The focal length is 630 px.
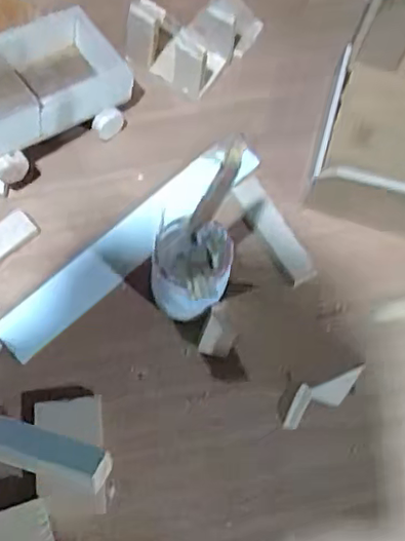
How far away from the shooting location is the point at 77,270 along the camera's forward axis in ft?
1.888

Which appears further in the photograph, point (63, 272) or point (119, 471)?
point (63, 272)

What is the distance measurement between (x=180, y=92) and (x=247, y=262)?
0.628 ft

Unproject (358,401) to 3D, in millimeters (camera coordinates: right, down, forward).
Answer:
(135, 115, 549)

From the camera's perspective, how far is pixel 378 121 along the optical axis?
2.049ft

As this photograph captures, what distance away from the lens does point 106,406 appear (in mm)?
537

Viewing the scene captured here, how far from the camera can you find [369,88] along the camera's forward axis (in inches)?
25.43

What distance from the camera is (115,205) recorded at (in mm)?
600

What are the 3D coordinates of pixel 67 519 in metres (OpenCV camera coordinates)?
(-0.111, 0.204, 0.494)

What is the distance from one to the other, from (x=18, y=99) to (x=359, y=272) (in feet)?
1.100

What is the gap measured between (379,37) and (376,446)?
376mm

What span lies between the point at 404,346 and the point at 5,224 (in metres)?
0.381

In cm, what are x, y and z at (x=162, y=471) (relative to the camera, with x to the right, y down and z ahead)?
(-3.4, 17.1, 52.1)

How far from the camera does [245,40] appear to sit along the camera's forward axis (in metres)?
0.684

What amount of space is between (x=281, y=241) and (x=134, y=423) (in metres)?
0.215

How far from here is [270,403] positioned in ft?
1.783

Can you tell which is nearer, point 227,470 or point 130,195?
point 227,470

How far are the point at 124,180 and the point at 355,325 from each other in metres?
0.255

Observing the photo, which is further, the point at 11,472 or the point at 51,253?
the point at 51,253

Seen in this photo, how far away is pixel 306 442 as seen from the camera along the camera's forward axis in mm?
532

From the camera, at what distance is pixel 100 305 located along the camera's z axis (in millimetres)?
566
